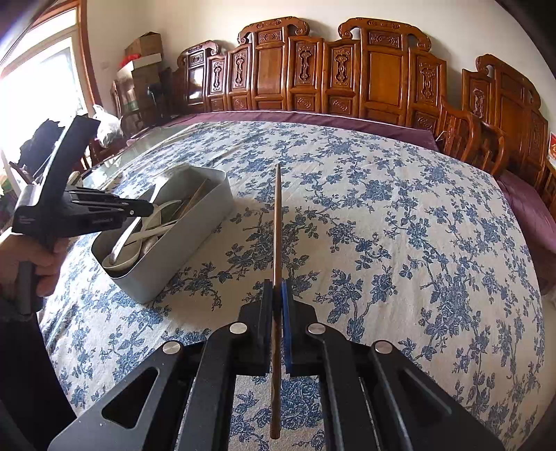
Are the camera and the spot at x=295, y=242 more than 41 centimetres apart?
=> no
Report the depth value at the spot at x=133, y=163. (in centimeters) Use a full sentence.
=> As far as I can tell, the spot at x=133, y=163 is 54.7 centimetres from the camera.
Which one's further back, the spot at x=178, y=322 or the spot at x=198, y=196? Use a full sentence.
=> In this photo, of the spot at x=178, y=322 and the spot at x=198, y=196, the more distant one is the spot at x=198, y=196.
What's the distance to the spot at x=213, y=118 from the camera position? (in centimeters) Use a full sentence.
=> The camera depth at the spot at x=213, y=118 is 122.5 centimetres.
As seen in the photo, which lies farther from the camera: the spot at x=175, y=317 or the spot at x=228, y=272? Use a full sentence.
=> Of the spot at x=175, y=317 and the spot at x=228, y=272, the camera is farther from the spot at x=228, y=272.
